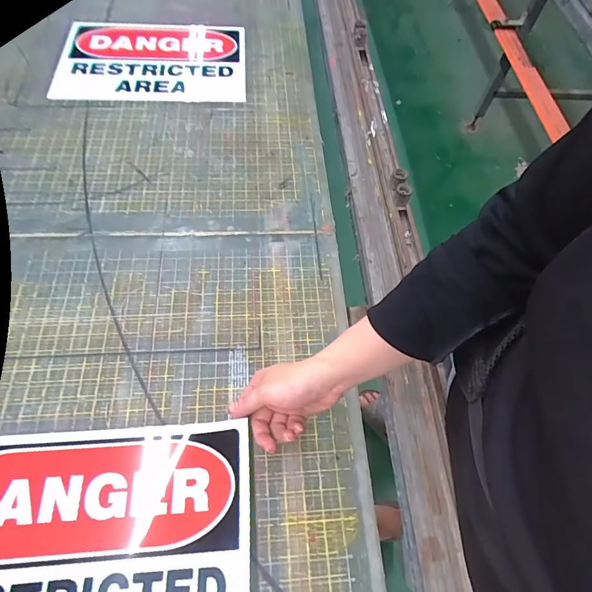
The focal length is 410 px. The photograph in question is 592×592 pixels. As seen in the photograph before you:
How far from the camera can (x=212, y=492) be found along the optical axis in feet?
1.437

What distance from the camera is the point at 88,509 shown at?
43.0cm

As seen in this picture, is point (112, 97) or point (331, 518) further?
point (112, 97)

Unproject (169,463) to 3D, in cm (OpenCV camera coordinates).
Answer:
(-14.2, 18.8, 45.7)

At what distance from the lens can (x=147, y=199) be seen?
64.0 cm

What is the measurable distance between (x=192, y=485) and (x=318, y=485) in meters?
0.139

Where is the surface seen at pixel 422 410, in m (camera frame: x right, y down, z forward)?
(0.157, 0.142, 0.504)

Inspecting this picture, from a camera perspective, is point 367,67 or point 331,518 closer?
point 331,518

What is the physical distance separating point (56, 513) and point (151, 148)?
1.787ft

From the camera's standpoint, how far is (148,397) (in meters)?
0.492

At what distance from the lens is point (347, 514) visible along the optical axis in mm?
446

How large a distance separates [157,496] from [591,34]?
1359mm

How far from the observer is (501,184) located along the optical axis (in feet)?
7.084

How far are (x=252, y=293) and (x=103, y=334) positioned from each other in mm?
201

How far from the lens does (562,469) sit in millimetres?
268

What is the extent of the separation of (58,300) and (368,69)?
2.295ft

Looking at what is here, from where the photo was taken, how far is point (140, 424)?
475 millimetres

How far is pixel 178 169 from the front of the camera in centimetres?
67.7

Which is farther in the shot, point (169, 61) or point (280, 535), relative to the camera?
point (169, 61)

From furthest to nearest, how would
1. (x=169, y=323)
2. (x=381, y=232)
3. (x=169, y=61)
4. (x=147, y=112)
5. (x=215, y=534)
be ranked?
(x=169, y=61) → (x=147, y=112) → (x=381, y=232) → (x=169, y=323) → (x=215, y=534)

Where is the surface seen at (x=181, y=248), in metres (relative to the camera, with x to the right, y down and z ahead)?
(-0.168, -0.069, 0.598)

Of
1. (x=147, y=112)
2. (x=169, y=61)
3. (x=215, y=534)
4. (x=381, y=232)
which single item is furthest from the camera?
(x=169, y=61)

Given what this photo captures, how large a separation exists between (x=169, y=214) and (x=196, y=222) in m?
0.047
